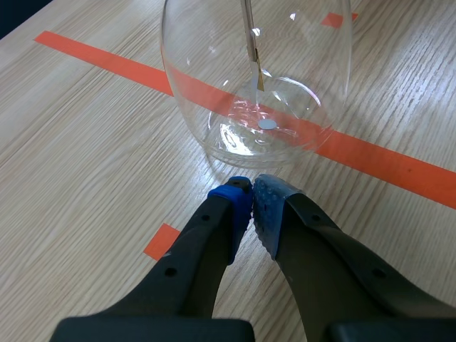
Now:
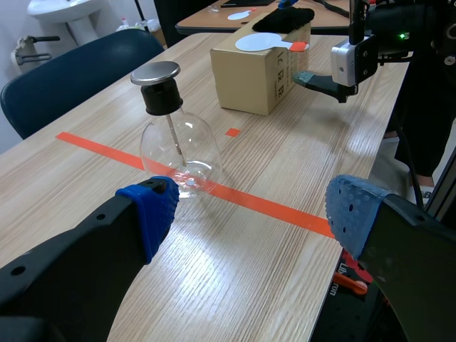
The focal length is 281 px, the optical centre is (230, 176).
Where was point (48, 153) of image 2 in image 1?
[22, 67]
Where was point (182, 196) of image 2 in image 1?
[252, 153]
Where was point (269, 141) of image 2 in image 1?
[432, 32]
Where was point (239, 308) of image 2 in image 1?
out of view
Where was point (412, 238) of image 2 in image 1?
on the gripper
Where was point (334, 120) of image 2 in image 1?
out of view
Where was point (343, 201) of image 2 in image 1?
on the gripper
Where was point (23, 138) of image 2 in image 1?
out of view
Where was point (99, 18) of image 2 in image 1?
out of view
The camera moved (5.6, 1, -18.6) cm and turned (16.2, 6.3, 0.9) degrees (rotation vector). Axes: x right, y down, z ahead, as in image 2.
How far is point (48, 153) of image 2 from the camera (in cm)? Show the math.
Same point in image 1: (22, 67)
Lens distortion: small
With the camera's turn undone = (22, 67) rotated by (-16.2, -6.3, -0.9) degrees = (-15, 149)
Parallax in x = -15 - 48 = -63 px
Pixels from centre = -15 - 230 = -245 px
Depth = (focal length * move right - pixels from centre * move ahead) / parallax = (281 * 5.6 - (-245) * (-18.6)) / (-63) = (1573.6 - 4557) / (-63) = -2983.4 / (-63) = 47.4 cm
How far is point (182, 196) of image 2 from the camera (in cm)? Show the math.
Same point in image 1: (252, 153)
Lens distortion: small
With the camera's turn undone = (252, 153) rotated by (-16.2, -6.3, -0.9) degrees = (221, 233)
Parallax in x = 221 - 182 = 39 px
Pixels from centre = 221 - 230 = -9 px
Depth = (focal length * move right - pixels from centre * move ahead) / parallax = (281 * 5.6 - (-9) * (-18.6)) / 39 = (1573.6 - 167.4) / 39 = 1406.2 / 39 = 36.1 cm
